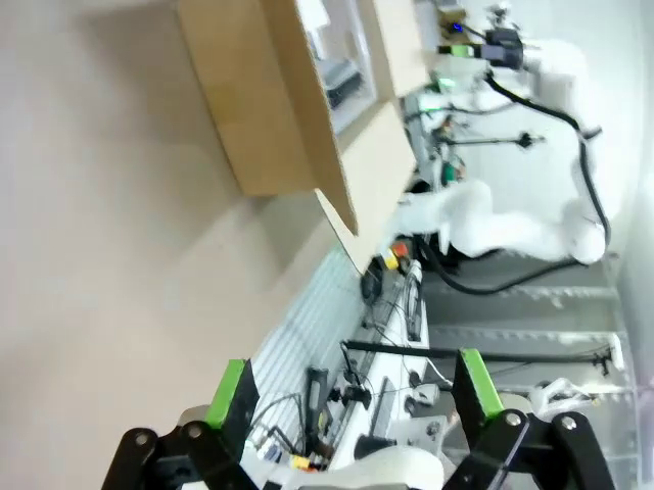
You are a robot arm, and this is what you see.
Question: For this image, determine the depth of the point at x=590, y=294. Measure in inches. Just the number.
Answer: 122.9

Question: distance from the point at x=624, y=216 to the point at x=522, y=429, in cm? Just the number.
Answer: 403.9

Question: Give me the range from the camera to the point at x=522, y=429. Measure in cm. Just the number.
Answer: 8.6

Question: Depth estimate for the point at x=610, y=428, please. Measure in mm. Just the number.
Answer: 2122

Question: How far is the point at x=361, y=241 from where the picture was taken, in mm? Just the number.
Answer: 480

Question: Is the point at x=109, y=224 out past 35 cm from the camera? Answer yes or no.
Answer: no

